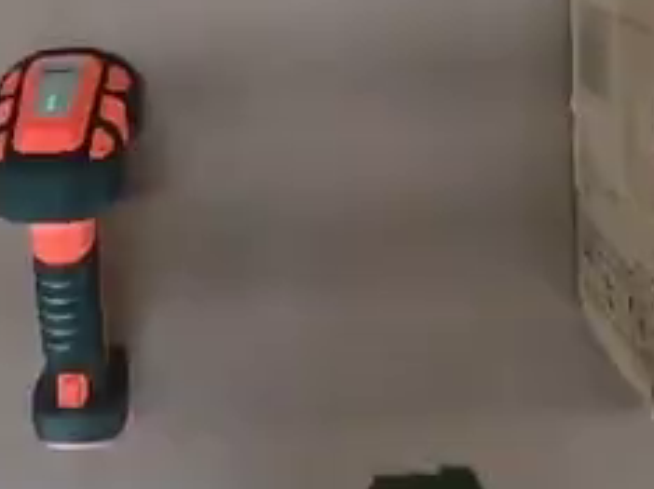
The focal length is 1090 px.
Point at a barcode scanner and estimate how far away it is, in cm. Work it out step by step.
Pixel: (68, 104)
Edges: (46, 442), (65, 48)
Size in pixels = √((65 − 46)² + (442 − 48)²) = 394 px
Actual size ≈ 20.0 cm
Distance from the camera = focal length × actual size / size in pixels = 1090 × 20.0 / 394 = 55.3 cm
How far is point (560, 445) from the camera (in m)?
0.611
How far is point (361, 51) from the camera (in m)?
0.565
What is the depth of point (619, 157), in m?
0.483
